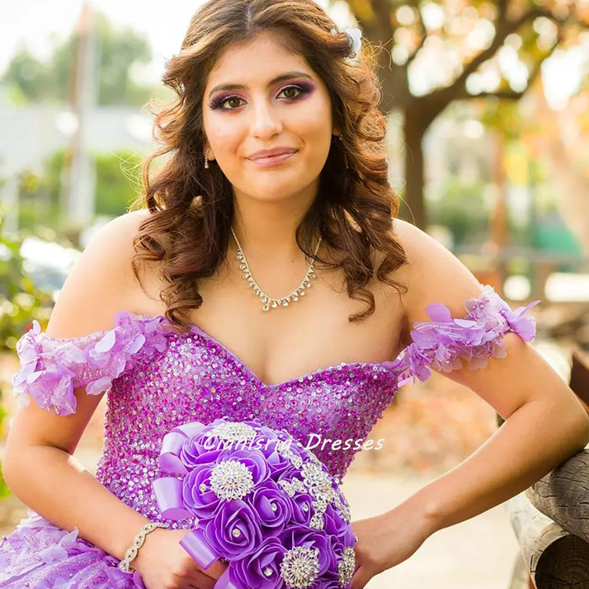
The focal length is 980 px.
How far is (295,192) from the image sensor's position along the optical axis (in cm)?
238

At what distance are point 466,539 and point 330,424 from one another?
3.21 m

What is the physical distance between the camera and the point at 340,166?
2.67 m

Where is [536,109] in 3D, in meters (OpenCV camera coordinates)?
(3.79, -2.90, 15.30)

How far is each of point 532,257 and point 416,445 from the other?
791cm

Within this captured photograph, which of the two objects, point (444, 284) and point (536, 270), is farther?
point (536, 270)

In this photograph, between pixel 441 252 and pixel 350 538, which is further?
pixel 441 252

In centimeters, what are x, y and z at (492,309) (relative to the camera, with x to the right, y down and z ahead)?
(50, 4, 247)

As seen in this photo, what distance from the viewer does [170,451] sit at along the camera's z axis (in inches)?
75.8

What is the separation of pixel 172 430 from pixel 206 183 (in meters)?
0.74

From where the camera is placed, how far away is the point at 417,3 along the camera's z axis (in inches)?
354

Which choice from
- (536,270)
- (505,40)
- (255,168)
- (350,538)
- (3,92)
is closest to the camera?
(350,538)

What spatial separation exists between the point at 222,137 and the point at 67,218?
71.1ft

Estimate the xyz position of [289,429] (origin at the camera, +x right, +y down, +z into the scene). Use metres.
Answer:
(-0.01, 0.32, 2.33)

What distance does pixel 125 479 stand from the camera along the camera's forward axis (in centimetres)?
238

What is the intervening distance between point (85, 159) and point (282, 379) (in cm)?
2064

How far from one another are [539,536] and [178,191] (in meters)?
1.27

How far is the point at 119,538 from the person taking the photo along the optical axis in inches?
83.4

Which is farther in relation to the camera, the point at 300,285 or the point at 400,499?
the point at 400,499

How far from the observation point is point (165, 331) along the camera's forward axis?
234 centimetres

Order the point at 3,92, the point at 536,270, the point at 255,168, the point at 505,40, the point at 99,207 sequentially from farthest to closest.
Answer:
the point at 3,92 > the point at 99,207 > the point at 536,270 > the point at 505,40 > the point at 255,168

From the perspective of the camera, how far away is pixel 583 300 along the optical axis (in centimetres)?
1378

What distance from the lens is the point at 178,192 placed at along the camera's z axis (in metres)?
2.56
